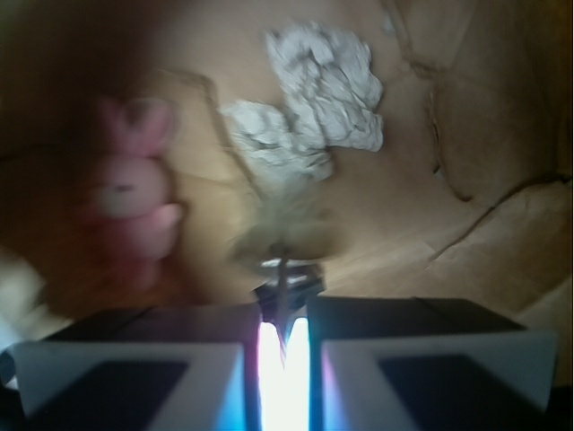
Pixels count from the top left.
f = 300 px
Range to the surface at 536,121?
5.4 inches
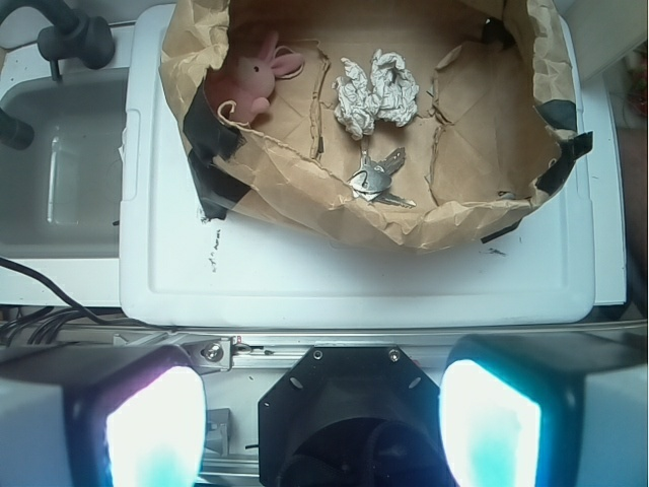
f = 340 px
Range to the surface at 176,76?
6.9 inches
